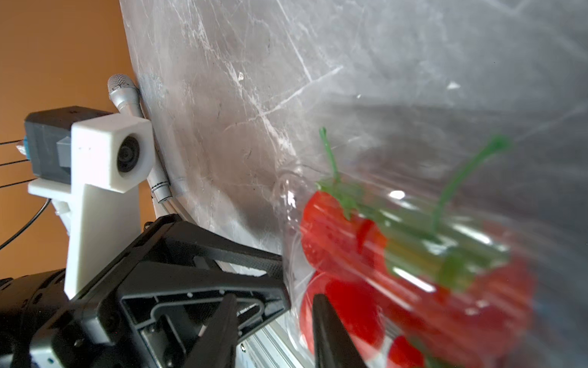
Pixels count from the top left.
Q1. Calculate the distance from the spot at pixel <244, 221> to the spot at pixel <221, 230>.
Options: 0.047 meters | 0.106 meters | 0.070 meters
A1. 0.070 meters

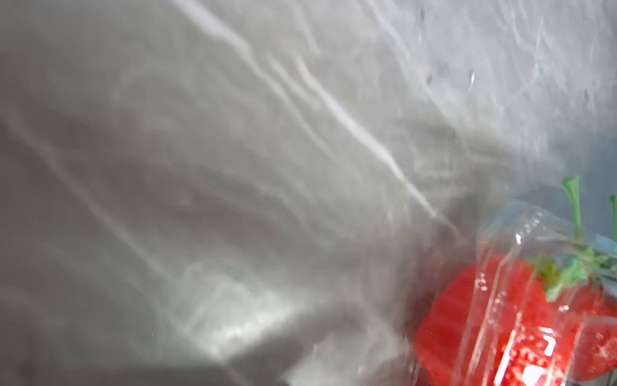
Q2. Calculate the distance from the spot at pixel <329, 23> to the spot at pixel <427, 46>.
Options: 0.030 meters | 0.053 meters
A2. 0.030 meters

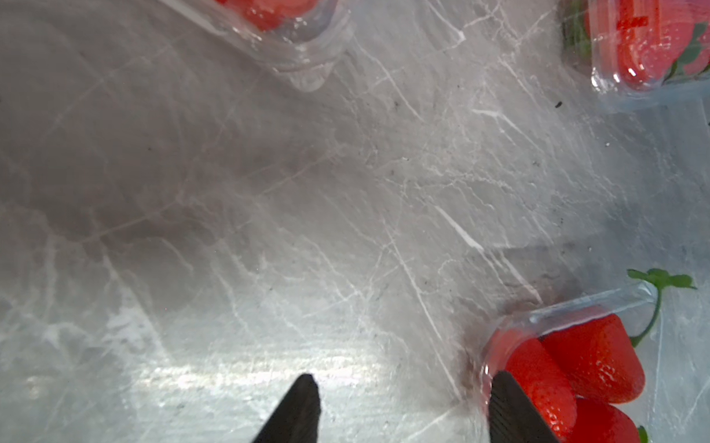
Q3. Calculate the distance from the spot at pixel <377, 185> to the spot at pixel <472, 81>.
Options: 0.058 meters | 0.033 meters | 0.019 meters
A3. 0.058 meters

